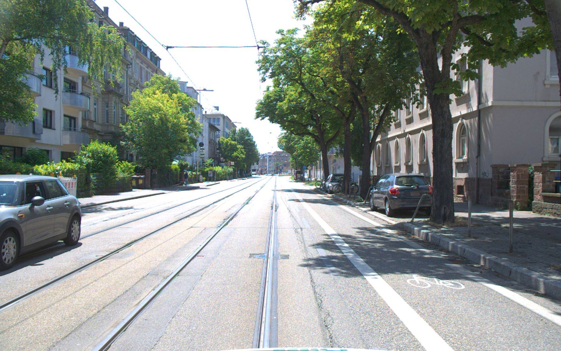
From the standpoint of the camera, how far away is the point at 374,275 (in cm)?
708

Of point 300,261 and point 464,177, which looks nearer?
point 300,261

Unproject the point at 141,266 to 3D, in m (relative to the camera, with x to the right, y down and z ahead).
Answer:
(-2.33, 1.46, 7.67)

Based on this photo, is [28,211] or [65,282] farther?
[28,211]

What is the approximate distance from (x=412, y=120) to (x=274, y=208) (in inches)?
588

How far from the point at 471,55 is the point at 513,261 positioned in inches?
311

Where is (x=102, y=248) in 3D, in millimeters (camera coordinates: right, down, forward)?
(-3717, 1479, 9631)

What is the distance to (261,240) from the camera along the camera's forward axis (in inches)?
415

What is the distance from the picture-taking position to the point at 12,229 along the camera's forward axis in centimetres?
758

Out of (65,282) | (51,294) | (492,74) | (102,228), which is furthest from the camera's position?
(492,74)

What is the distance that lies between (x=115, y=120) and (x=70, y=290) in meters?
45.0

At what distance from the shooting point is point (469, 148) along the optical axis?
22.6 metres

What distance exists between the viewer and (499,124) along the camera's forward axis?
19430 millimetres

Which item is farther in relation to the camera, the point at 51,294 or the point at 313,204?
the point at 313,204

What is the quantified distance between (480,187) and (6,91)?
72.6 ft

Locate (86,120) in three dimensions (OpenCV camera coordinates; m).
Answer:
(-17.53, -4.36, 41.64)

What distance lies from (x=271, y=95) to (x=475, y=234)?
35078 millimetres

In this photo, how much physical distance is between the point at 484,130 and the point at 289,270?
620 inches

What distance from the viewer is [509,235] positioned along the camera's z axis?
10.7m

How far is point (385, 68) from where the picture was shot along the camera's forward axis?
22088mm

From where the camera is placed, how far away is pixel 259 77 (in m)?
31.2

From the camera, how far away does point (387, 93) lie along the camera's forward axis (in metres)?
24.5

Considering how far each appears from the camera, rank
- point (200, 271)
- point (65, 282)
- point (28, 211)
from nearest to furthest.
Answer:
point (65, 282), point (200, 271), point (28, 211)
